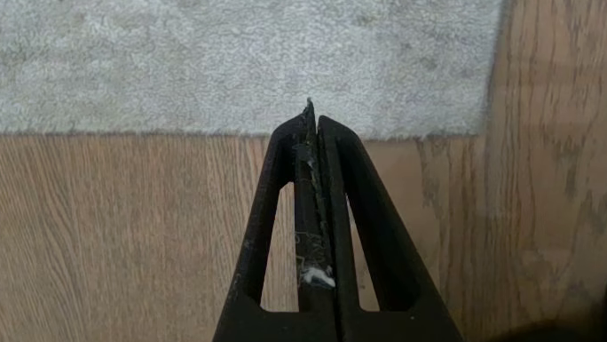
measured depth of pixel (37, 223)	51.9 cm
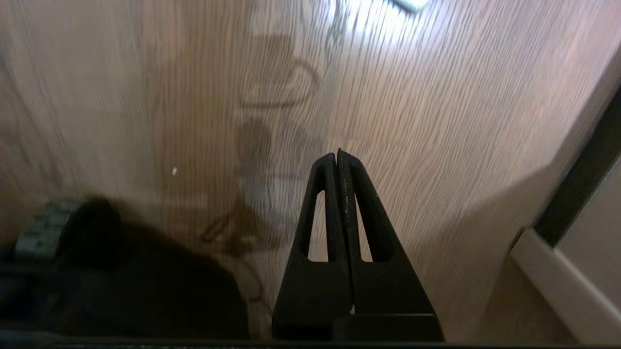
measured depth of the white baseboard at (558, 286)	44.2 cm
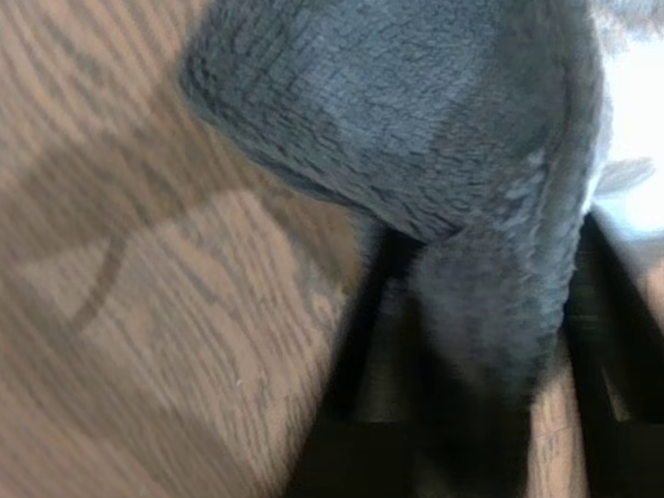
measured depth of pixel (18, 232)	25.1 cm
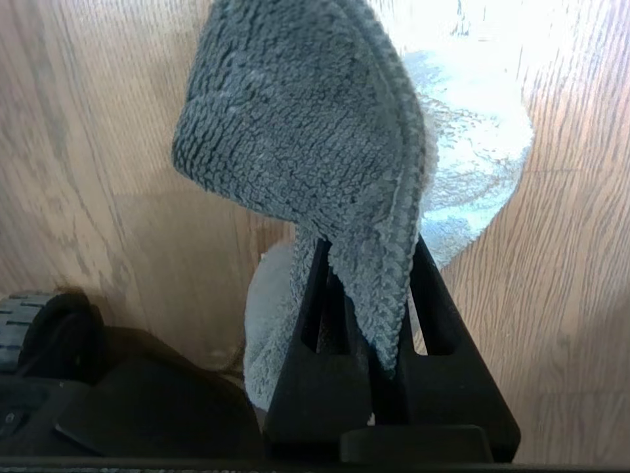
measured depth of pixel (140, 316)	53.5 cm
